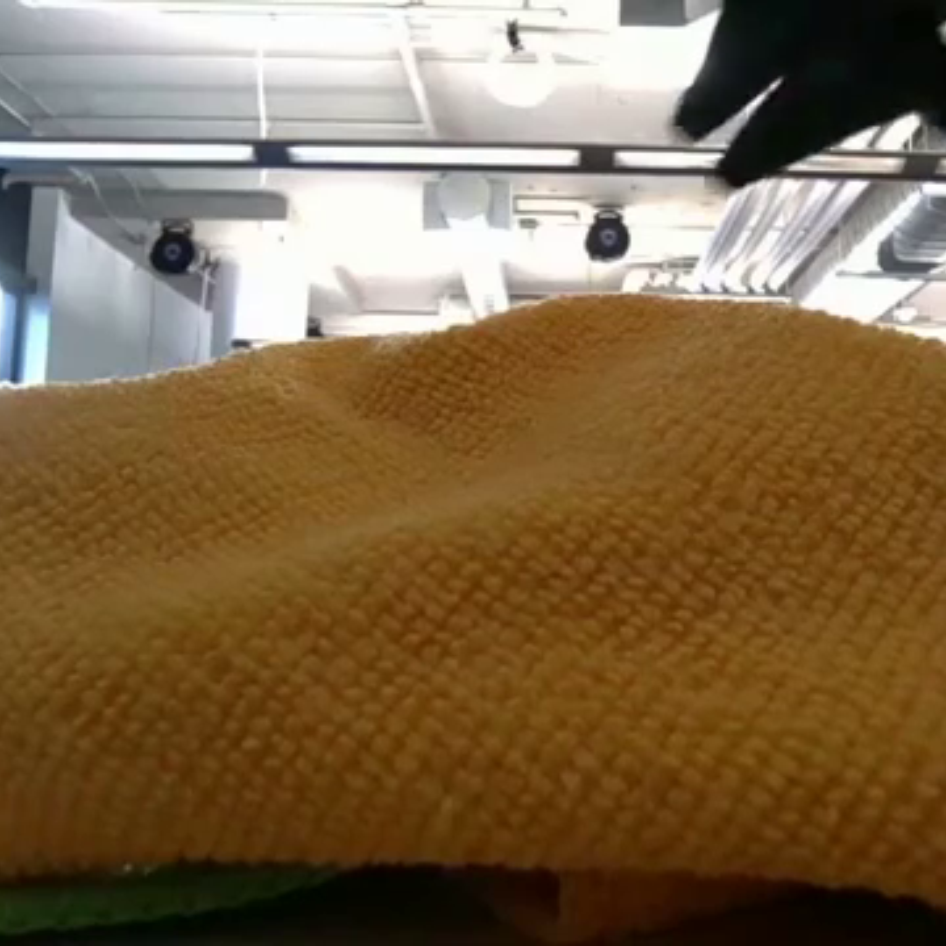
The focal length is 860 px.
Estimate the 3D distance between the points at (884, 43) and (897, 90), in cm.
2.3
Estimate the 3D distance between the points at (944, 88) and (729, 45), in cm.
11.6
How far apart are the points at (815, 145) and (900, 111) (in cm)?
3.0
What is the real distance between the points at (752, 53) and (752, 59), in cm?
0.2
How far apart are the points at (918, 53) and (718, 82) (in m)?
0.098
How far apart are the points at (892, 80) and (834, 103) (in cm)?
1.9
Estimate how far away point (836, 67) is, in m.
0.302
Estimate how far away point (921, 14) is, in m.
0.289
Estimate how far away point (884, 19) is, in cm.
29.8
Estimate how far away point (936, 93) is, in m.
0.341
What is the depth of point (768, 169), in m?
0.308
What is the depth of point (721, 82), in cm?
27.4
